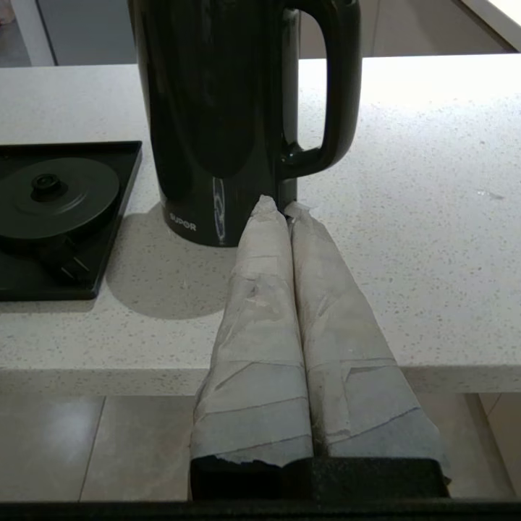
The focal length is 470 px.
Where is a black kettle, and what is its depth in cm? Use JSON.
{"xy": [215, 44], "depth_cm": 30.9}
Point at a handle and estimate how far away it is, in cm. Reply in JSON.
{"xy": [344, 33], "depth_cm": 29.0}
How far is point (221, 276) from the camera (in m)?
0.406
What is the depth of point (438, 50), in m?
1.352
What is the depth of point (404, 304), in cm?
37.9
